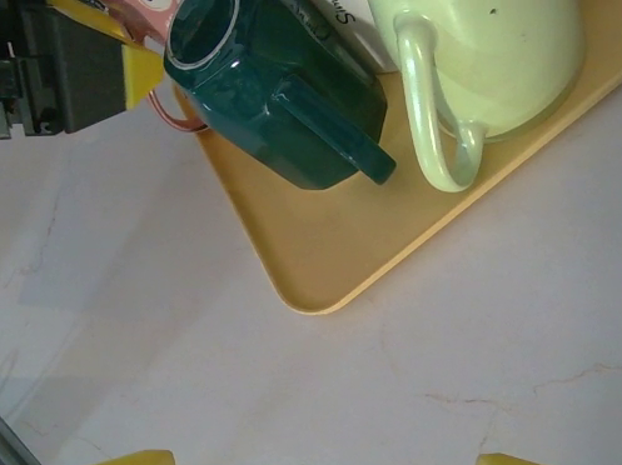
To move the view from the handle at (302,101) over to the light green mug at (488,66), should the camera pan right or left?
right
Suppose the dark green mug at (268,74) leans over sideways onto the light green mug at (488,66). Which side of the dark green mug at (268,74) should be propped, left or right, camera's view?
right
